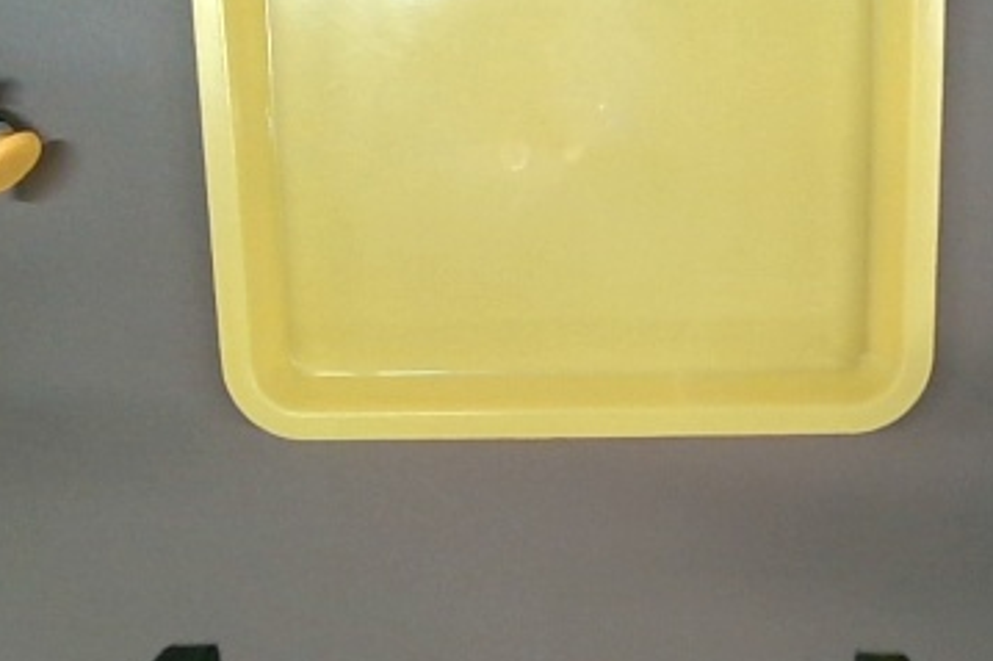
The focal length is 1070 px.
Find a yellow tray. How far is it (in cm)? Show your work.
Pixel: (571, 123)
Edge pixels: (205, 148), (938, 136)
Size in the image = √((938 − 205)² + (148 − 136)²) = 733 px
True size ≈ 33.3 cm
Distance from the camera = focal length × true size / size in the image = 1070 × 33.3 / 733 = 48.6 cm
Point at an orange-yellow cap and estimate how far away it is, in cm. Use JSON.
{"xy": [6, 159], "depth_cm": 49.2}
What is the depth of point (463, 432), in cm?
51.0
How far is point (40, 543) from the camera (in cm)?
55.1
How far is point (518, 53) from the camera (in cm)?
50.3
